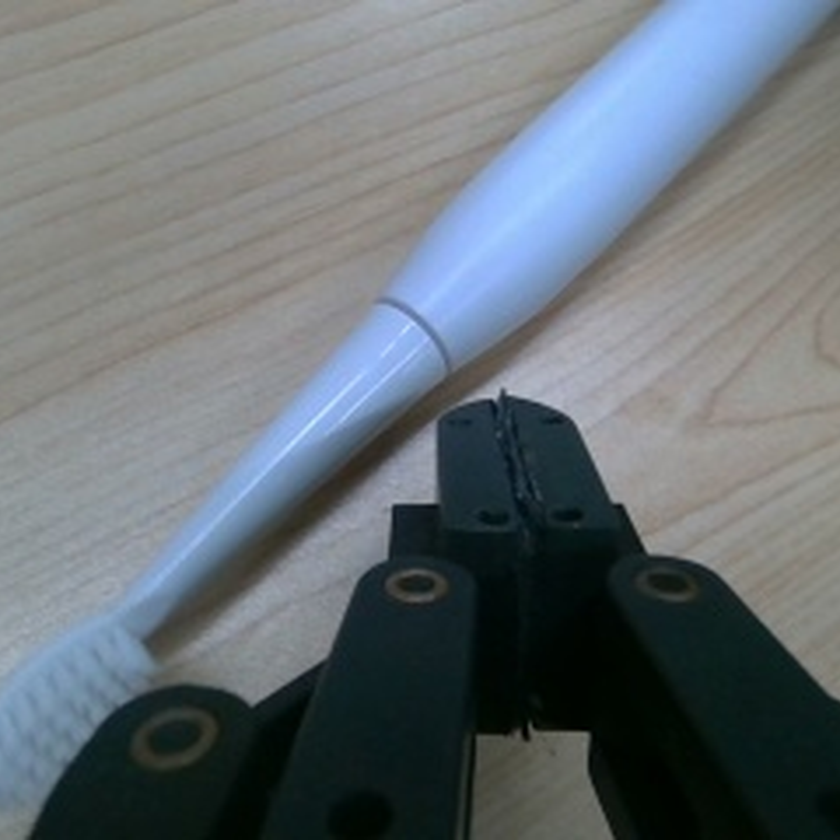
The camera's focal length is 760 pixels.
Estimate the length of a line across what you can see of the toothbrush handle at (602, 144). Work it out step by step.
Actual span ≈ 2.4 cm
Endpoints: (556, 98), (653, 194)
Span in pixels = sqrt((653 - 556)^2 + (194 - 98)^2) = 136 px
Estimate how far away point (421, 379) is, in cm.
11.3
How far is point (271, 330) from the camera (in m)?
0.13
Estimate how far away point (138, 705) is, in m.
0.06
